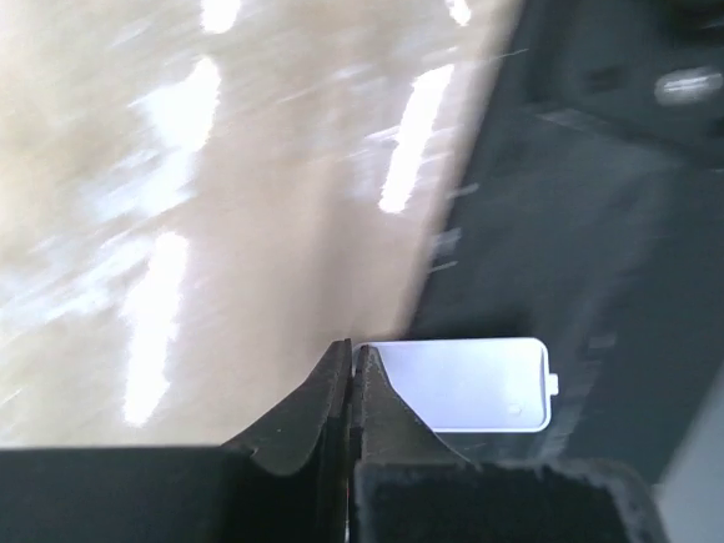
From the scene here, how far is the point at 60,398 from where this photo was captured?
0.155 meters

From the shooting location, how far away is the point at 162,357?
0.504 ft

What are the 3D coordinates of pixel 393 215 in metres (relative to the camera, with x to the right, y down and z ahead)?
(0.010, -0.017, 0.145)

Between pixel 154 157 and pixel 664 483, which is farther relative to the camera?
pixel 664 483

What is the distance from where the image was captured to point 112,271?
0.472ft

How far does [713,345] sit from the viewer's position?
159 millimetres

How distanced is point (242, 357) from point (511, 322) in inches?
3.39

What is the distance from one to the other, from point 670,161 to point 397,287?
0.090 m

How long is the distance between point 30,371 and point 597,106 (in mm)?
185

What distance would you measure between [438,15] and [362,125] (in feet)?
0.116

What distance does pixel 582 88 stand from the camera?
0.429ft

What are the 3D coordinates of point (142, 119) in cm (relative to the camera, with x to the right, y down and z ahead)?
(-5.9, -4.1, 13.2)

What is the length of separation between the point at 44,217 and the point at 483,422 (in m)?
0.137

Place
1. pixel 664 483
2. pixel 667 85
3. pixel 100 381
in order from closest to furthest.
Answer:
pixel 667 85, pixel 100 381, pixel 664 483

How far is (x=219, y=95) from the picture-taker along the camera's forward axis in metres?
0.132

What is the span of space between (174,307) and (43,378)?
4.7cm

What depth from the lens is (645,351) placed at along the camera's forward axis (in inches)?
6.22

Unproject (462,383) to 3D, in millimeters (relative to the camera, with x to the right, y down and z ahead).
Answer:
(30, 33, 141)

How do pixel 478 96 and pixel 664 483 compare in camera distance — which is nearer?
pixel 478 96

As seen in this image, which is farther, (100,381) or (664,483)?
(664,483)

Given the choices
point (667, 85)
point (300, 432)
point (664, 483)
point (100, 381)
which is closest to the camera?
point (300, 432)

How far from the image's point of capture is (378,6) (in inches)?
5.04

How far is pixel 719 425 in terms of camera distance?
0.173 m
